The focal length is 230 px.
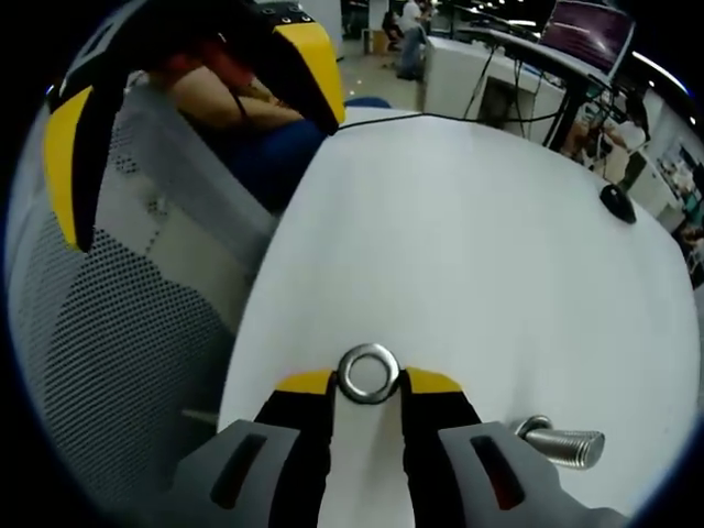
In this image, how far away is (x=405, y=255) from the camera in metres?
0.16

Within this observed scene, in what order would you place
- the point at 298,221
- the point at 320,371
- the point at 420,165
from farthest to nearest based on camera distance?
the point at 420,165, the point at 298,221, the point at 320,371

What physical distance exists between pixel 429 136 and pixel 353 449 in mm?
308

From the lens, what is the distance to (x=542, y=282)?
0.14 meters

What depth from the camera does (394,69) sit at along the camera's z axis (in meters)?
2.94

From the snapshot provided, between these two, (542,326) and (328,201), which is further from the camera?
(328,201)

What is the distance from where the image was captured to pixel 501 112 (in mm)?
1523

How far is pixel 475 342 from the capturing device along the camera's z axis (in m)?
0.13

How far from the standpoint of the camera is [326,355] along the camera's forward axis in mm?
129

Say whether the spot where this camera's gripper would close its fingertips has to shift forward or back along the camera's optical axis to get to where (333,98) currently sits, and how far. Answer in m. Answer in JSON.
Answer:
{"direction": "back", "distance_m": 0.067}

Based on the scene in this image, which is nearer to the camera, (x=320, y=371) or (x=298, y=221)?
(x=320, y=371)

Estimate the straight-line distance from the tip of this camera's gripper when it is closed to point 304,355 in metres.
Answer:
0.04

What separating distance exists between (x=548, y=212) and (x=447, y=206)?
125 mm

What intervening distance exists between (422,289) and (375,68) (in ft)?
14.95

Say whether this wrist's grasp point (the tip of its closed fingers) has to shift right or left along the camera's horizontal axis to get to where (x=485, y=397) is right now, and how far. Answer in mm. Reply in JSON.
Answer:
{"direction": "right", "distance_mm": 72}

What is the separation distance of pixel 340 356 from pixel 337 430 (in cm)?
4.5

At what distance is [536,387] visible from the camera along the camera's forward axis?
10.8cm

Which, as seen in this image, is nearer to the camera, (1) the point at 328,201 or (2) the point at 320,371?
(2) the point at 320,371

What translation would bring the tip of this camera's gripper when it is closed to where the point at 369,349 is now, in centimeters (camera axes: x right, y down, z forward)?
(0.1, -1.5, 0.4)

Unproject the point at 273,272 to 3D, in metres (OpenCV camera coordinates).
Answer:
(-0.062, 0.003, 0.159)

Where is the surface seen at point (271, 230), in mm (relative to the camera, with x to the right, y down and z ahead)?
(-74, -31, 182)

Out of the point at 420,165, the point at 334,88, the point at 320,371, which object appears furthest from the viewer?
the point at 420,165

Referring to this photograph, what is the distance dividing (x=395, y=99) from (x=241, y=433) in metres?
2.88

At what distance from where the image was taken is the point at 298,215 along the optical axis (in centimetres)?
18.4

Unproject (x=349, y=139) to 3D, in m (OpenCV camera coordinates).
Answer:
(-0.013, -0.149, 0.240)

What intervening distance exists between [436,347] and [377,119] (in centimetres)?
26.3

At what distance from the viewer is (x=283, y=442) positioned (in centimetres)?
4.9
